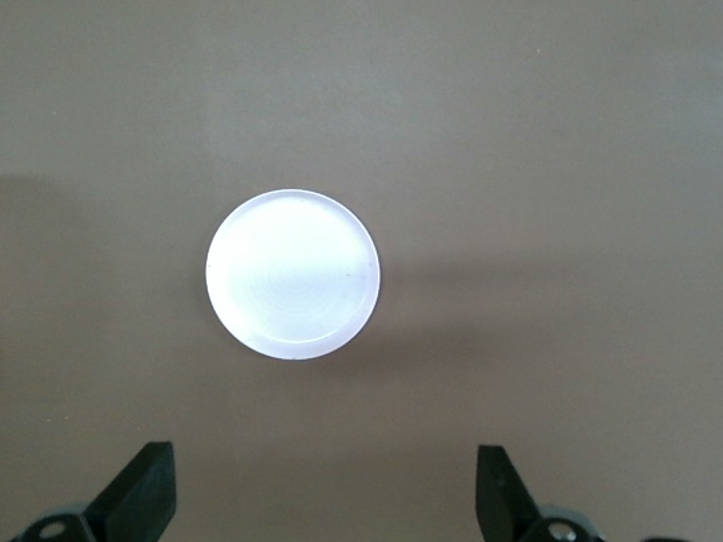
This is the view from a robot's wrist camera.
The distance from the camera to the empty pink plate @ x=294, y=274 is 22 in.
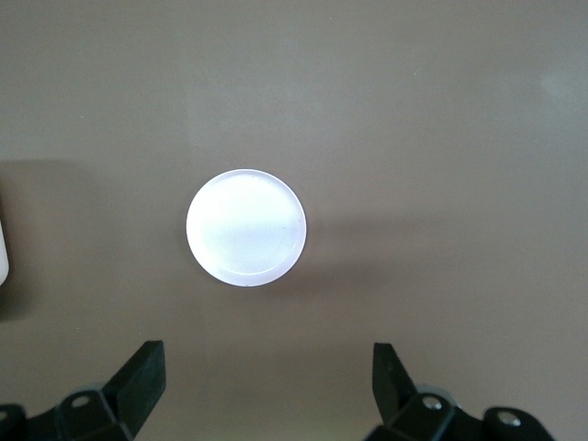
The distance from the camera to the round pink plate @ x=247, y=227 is 22 in.
